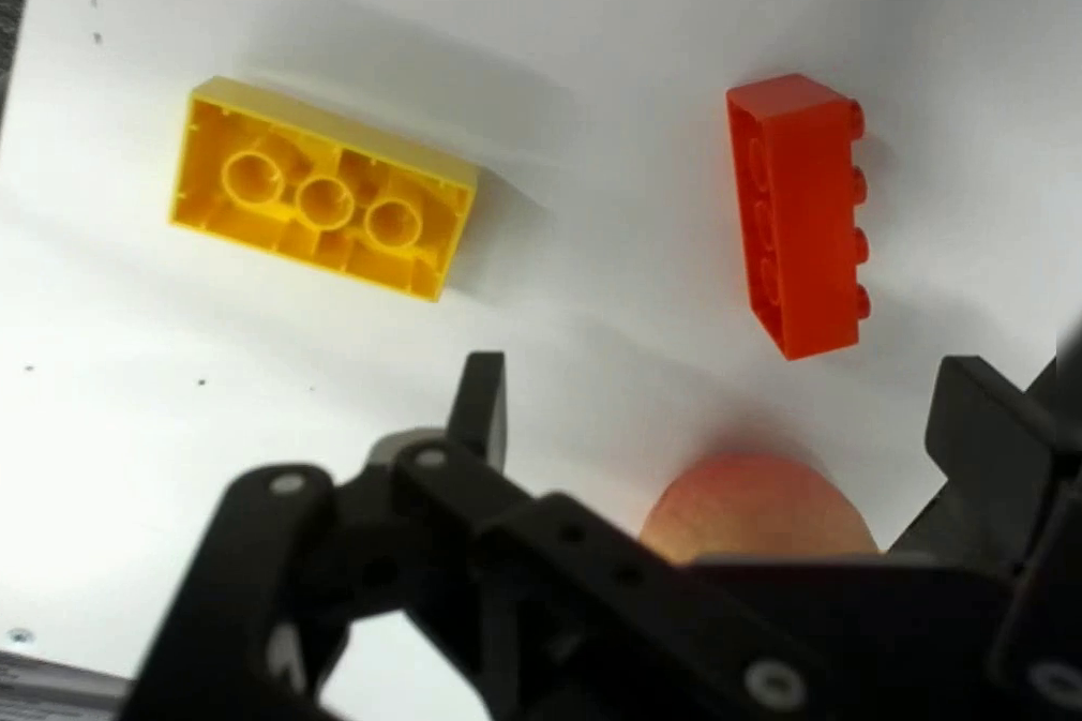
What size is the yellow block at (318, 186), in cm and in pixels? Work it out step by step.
Physical size: about 6.2 cm
Endpoints: (183, 144), (461, 231)
Size in pixels = sqrt((461 - 183)^2 + (231 - 144)^2) = 291 px
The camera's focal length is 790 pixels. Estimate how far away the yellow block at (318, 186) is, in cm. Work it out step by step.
Depth = focal length * physical size / size in pixels = 790 * 6.2 / 291 = 16.8 cm
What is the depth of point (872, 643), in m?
0.083
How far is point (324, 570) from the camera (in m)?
0.102
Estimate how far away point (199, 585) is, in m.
0.088
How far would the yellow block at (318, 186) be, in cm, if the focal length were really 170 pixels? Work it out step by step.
Depth = focal length * physical size / size in pixels = 170 * 6.2 / 291 = 3.6 cm
